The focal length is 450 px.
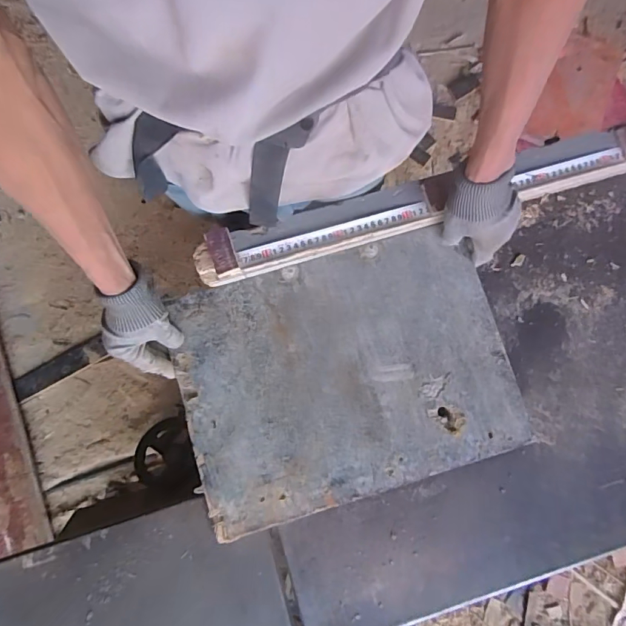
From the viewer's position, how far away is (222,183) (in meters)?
0.458

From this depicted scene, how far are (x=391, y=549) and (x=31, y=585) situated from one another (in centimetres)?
47.4

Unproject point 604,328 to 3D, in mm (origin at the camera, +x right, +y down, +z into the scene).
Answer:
(436, 22, 656)

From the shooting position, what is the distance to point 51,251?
1473 mm

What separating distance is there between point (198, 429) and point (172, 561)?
0.177 metres

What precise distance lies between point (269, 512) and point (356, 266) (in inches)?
14.00

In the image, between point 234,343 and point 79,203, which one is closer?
point 79,203

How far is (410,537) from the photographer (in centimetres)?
60.7

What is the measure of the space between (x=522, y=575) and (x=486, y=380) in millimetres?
262

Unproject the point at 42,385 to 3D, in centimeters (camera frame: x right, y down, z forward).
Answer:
(-81.5, 21.9, 137.4)

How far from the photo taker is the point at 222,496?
59.5cm

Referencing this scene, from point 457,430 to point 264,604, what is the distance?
1.126 ft

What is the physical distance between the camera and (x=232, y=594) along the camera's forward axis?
599 mm

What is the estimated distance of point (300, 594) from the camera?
59.3cm

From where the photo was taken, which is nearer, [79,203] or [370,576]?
[79,203]

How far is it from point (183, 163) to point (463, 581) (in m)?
0.619

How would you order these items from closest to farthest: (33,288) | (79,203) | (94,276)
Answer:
(79,203) < (94,276) < (33,288)

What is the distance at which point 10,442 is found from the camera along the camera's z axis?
51.83 inches

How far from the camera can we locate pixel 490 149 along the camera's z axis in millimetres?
473

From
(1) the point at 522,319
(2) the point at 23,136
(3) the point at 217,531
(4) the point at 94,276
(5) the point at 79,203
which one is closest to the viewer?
(2) the point at 23,136

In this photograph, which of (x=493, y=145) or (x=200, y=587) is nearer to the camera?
(x=493, y=145)

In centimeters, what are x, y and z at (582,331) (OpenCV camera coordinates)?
(40.0, 2.8, 65.3)

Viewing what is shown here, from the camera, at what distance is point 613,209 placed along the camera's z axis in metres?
0.680
